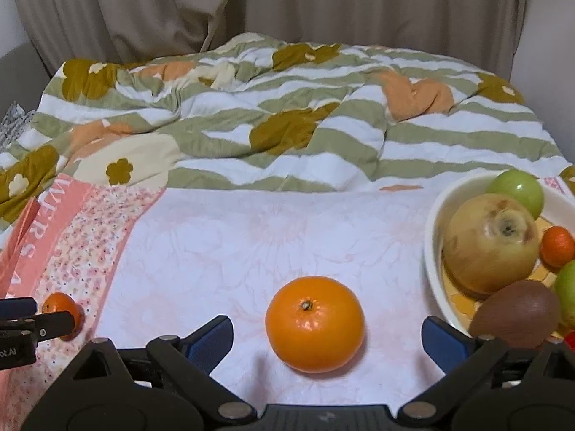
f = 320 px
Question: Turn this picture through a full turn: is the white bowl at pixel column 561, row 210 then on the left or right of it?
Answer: right

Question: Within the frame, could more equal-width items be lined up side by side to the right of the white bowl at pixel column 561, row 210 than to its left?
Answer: no

